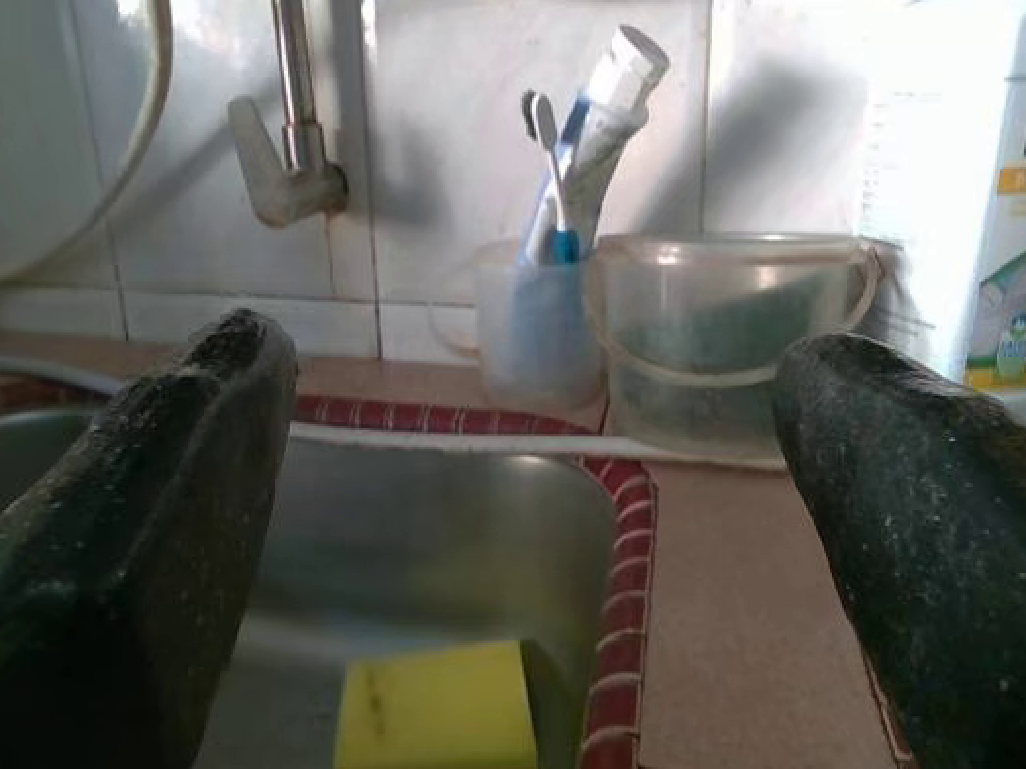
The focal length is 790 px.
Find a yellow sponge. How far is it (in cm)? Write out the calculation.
Location: (428, 718)
Opposite edges: (340, 731), (528, 710)
Size in the image = √((528 − 340)² + (731 − 710)²) = 189 px
Physical size ≈ 9.3 cm
Distance from the camera = focal length × physical size ÷ size in the image = 790 × 9.3 ÷ 189 = 38.9 cm
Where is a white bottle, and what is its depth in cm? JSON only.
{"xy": [983, 114], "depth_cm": 29.3}
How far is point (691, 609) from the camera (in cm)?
26.1
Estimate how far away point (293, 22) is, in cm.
42.5
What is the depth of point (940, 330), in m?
0.320
